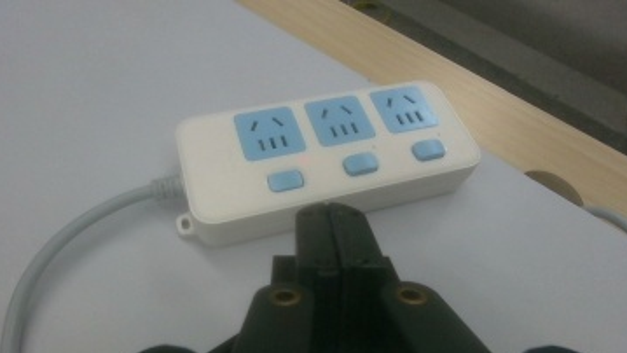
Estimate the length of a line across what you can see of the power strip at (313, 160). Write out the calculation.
True span ≈ 16.6 cm
Opposite edges: (184, 186), (466, 130)
Span in pixels = √((466 - 184)² + (186 - 130)²) = 288 px
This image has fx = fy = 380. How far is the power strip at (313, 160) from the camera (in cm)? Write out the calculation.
Depth = focal length × true span / span in pixels = 380 × 16.6 / 288 = 21.9 cm
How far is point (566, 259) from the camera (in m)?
0.223
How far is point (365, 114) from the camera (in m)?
0.226
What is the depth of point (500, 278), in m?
0.213
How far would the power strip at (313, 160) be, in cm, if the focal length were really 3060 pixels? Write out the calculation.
Depth = focal length × true span / span in pixels = 3060 × 16.6 / 288 = 176.4 cm
